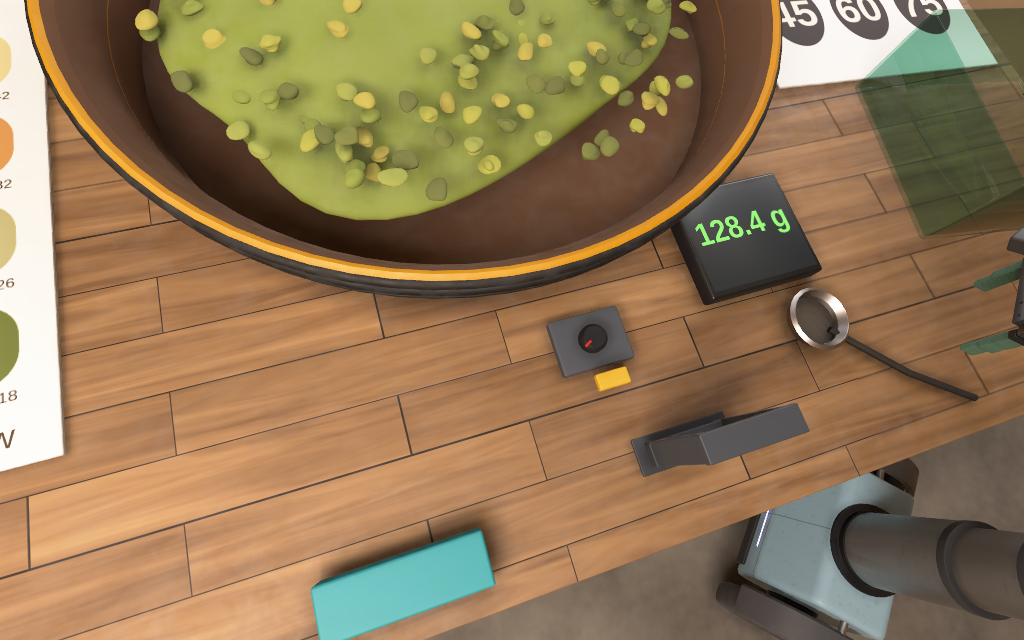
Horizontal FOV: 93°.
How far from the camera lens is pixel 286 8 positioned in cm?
68.3

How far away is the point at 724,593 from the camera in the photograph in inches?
49.54

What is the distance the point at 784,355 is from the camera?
814 millimetres

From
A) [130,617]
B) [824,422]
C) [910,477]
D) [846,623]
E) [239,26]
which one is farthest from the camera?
[910,477]

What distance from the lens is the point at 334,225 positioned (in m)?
0.771

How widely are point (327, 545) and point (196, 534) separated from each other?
16.8 centimetres

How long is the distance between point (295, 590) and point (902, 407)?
38.21 inches

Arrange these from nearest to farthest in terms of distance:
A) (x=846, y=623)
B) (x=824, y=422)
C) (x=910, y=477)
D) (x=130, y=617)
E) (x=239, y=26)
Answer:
(x=130, y=617) → (x=239, y=26) → (x=824, y=422) → (x=846, y=623) → (x=910, y=477)

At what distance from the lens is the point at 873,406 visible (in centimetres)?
80.4

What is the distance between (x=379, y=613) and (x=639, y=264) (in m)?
0.640

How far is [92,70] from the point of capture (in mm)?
659

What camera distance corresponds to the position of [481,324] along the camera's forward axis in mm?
769

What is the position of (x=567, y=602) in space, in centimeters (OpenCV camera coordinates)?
(15.5, 78.6, 135.3)

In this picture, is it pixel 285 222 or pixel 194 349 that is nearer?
pixel 194 349

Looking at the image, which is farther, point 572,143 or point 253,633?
point 572,143

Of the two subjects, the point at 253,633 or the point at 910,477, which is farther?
the point at 910,477

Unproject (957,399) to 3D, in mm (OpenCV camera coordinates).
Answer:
(757, 135, 826)

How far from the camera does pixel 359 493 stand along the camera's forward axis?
2.212 ft

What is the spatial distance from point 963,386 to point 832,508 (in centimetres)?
47.5

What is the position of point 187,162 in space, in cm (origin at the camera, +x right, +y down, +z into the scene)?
(-51.5, -25.0, 77.1)

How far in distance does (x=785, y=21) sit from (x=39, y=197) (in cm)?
142.0

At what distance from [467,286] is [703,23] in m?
0.772

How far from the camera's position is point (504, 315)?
77.8 cm
